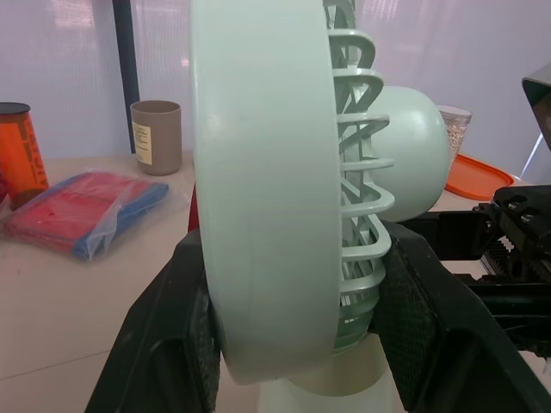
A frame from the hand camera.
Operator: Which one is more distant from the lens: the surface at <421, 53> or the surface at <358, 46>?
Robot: The surface at <421, 53>.
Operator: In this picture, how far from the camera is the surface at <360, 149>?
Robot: Around 0.075 meters.
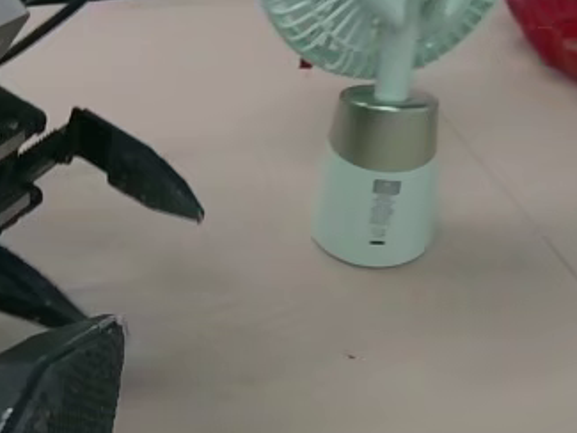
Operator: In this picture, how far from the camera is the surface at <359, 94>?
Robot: Around 0.391 meters.
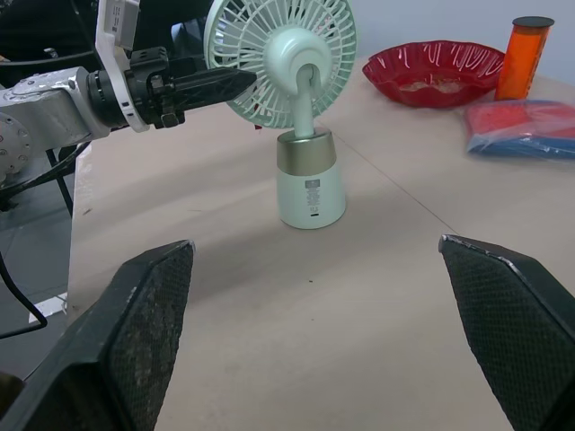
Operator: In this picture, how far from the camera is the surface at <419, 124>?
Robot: Around 0.529 meters.
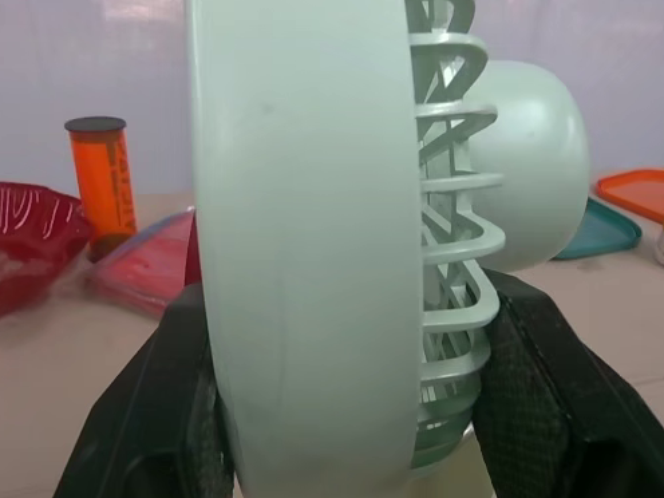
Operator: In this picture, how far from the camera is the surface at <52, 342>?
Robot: Around 0.362 meters.
